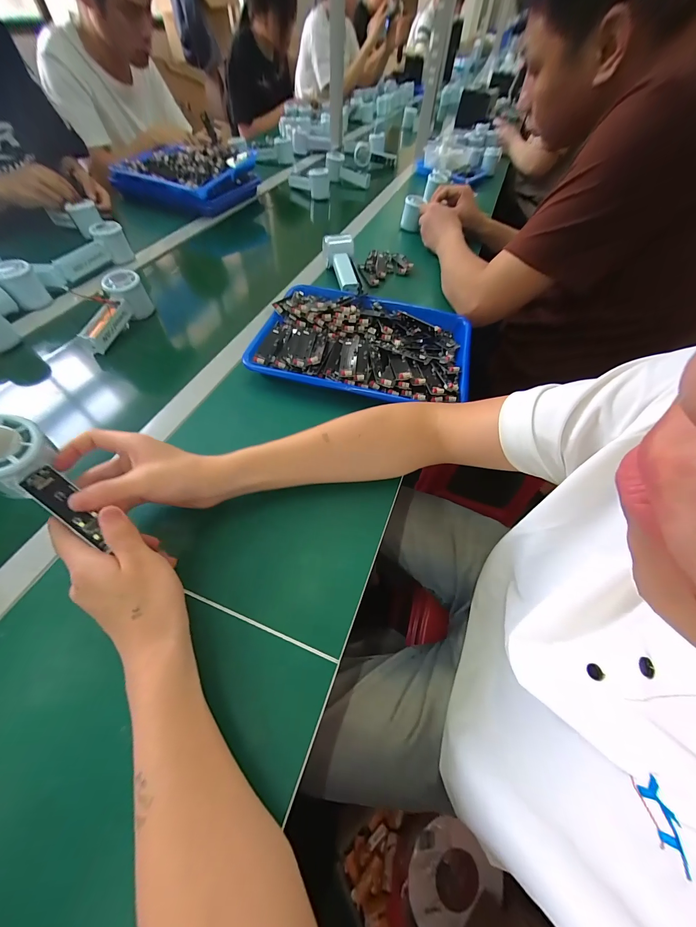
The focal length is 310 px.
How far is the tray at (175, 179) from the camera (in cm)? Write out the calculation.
Edges: (109, 177), (259, 178)
True size ≈ 40.4 cm
Apparent size = √((259 - 109)² + (178 - 177)²) = 150 px
Distance from the camera = focal length · true size / apparent size = 310 · 40.4 / 150 = 83.5 cm
